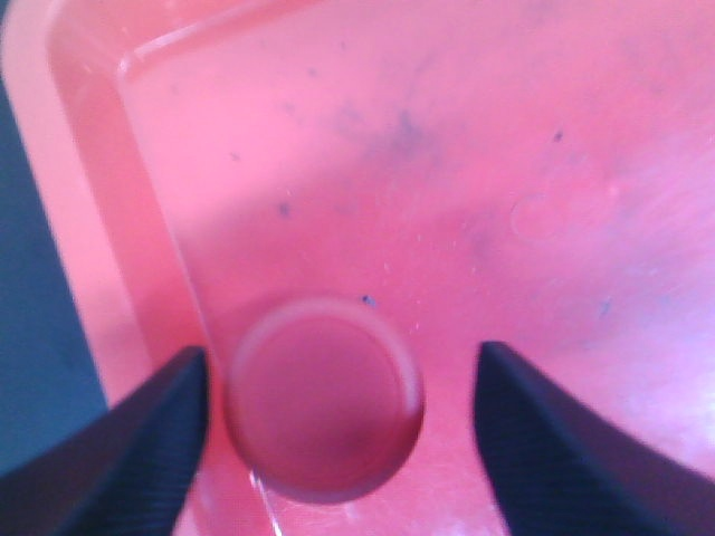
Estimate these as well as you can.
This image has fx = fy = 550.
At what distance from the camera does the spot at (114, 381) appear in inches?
6.3 inches.
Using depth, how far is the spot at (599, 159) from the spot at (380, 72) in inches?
3.3 inches.
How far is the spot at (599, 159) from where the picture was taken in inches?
7.6 inches.
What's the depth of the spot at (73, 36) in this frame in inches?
7.2 inches.
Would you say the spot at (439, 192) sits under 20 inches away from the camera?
Yes.
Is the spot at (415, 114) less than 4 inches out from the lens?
No.
